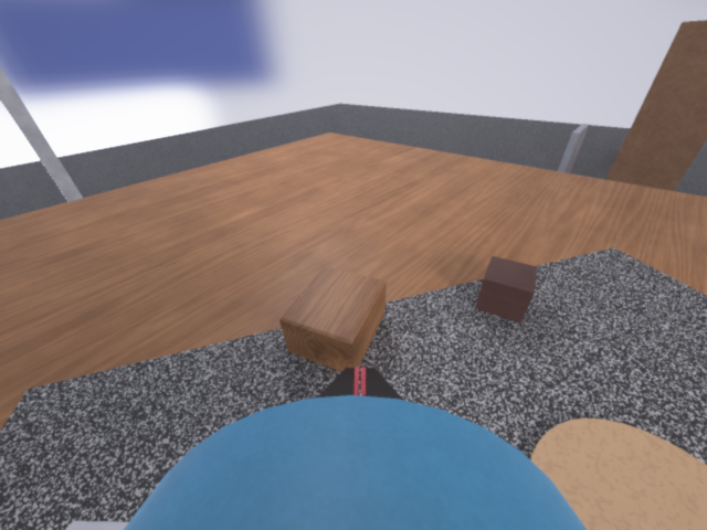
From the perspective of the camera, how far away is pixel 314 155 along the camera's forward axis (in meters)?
0.55

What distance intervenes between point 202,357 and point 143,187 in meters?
0.39

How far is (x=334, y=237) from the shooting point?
30.0 centimetres

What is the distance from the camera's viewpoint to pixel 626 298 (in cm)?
21.3

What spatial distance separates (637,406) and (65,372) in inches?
12.95

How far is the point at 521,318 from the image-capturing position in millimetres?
194

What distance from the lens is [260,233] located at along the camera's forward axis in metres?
0.31

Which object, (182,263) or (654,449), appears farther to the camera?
(182,263)

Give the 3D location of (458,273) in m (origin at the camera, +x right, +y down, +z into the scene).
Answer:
(0.089, 0.007, 0.245)

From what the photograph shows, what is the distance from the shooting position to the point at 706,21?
3.920ft

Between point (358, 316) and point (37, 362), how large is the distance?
21.2 cm

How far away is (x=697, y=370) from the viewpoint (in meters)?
0.17

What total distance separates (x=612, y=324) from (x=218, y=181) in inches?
19.50

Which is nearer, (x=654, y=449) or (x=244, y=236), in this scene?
(x=654, y=449)

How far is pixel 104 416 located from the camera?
15.7cm

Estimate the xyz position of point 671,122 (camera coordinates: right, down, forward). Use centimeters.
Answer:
(151.8, -68.4, 138.2)

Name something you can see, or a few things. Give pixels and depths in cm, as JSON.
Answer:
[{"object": "block", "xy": [335, 318], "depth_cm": 16.5}]

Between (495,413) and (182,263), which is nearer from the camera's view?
(495,413)
